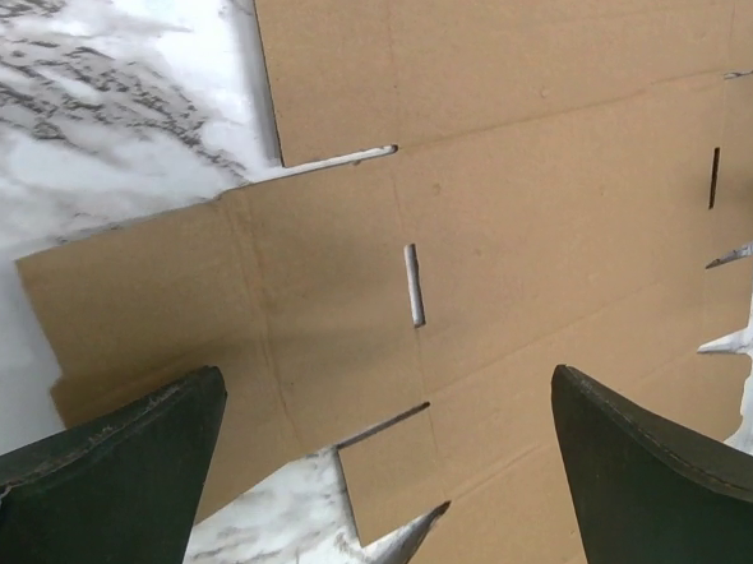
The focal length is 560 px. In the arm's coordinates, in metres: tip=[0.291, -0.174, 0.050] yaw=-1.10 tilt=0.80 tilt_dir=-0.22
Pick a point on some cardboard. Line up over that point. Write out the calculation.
Cardboard: pixel (559, 106)
Going straight down, the gripper lands at: (328, 340)
Offset right in the image ~ 0.094 m
Offset up in the image ~ 0.074 m
Image right, in the arm's axes = (cos(yaw), sin(yaw)) = (cos(-1.10), sin(-1.10)) = (0.454, -0.891)
Image up, in the arm's axes = (-sin(yaw), cos(yaw)) = (0.891, 0.454)
Move = offset right * image right + offset up * image up = 0.094 * (0.454, -0.891) + 0.074 * (0.891, 0.454) = (0.109, -0.050) m
Goal = tip + move = (0.291, -0.174) + (0.109, -0.050) = (0.400, -0.224) m
Distance to move = sqrt(0.109**2 + (-0.050)**2) = 0.120 m
Lined up before the move (within 0.02 m)? 0.120 >= 0.02, so no
